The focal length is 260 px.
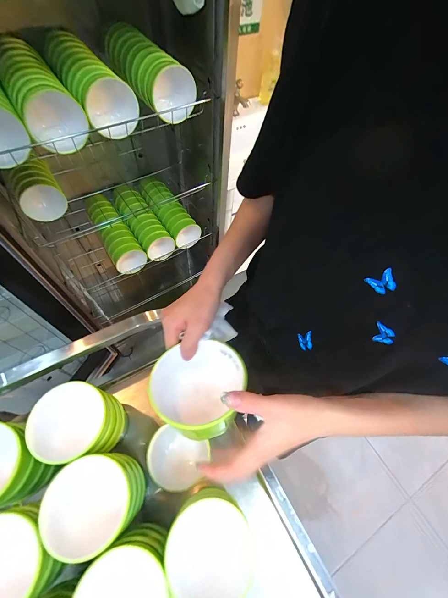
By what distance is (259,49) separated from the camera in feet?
3.392

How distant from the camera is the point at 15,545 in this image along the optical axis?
349 millimetres

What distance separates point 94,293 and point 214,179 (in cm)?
89.5

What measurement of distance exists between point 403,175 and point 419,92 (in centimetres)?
9.7

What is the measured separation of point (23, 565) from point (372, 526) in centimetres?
124.5

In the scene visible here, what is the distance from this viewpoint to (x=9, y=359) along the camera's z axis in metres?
0.962

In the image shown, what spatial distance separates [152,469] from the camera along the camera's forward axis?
0.439m

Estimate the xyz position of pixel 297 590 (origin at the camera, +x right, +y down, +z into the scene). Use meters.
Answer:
(0.122, 0.488, 0.433)

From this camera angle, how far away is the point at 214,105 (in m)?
0.631

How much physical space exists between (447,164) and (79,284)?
1291 millimetres

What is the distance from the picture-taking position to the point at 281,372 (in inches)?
16.79

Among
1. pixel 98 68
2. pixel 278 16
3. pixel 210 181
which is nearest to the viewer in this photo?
pixel 98 68

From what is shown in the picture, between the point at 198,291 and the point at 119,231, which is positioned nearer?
the point at 198,291

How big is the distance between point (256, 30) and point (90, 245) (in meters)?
1.119

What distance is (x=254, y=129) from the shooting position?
1216 millimetres

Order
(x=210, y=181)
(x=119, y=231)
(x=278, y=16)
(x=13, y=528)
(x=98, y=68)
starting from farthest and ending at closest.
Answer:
1. (x=278, y=16)
2. (x=119, y=231)
3. (x=210, y=181)
4. (x=98, y=68)
5. (x=13, y=528)

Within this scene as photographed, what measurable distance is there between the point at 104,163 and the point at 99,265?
1.686 feet

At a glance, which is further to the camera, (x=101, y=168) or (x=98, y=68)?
(x=101, y=168)

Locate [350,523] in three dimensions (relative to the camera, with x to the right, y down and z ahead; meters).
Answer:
(0.513, 0.910, 1.050)

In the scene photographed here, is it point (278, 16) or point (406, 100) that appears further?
point (278, 16)

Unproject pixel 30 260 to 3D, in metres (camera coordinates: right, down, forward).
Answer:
(-0.452, -0.091, 0.605)

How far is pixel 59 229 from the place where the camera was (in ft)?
3.275

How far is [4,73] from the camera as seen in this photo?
0.621 meters
